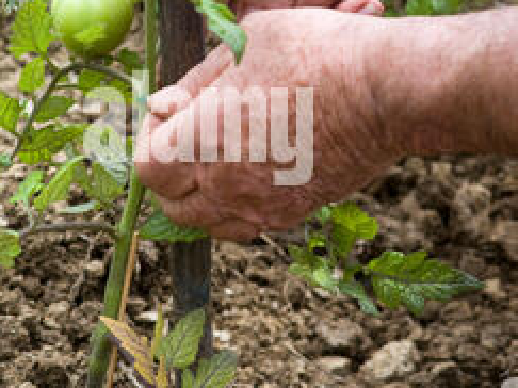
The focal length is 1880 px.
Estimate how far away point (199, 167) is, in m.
1.068
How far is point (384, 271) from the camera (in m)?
1.129
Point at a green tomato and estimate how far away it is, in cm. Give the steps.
Position in the image: (92, 18)
Opposite edges: (54, 24), (133, 9)
Size in pixels = √((133 - 54)² + (24 - 9)²) = 80 px
Physical size ≈ 4.7 cm
Depth = focal length · physical size / size in pixels = 1880 · 4.7 / 80 = 110.5 cm
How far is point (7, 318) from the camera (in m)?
1.295
